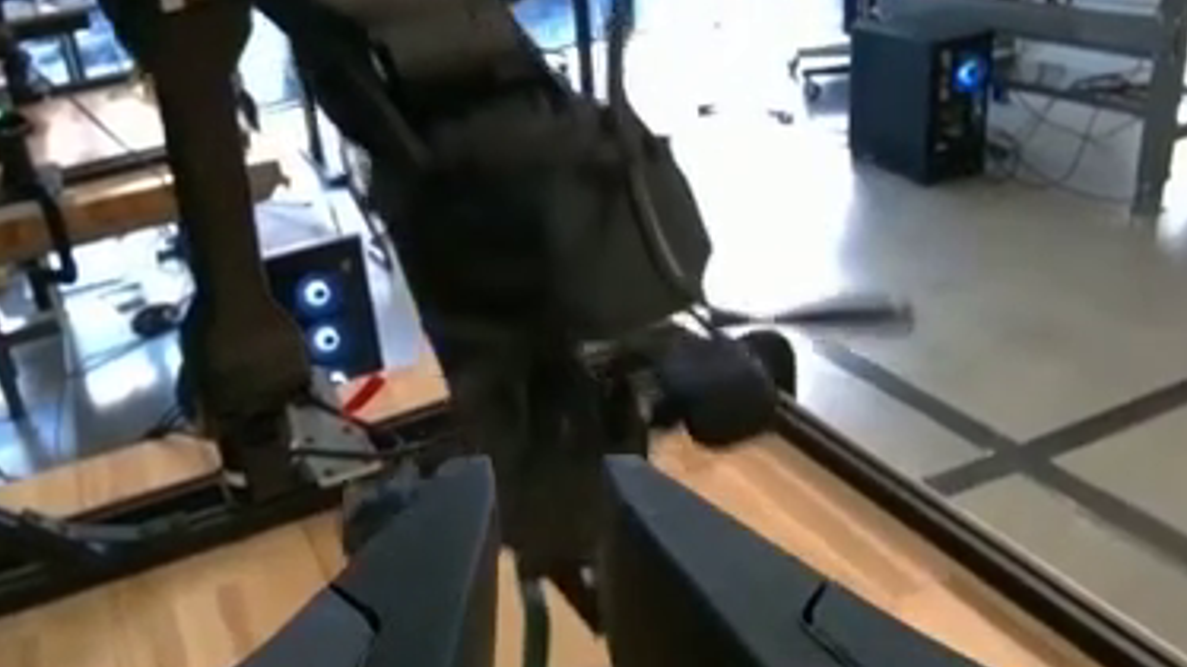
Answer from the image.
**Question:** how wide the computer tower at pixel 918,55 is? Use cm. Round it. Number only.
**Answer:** 43

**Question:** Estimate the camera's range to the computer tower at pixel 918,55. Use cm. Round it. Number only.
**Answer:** 332

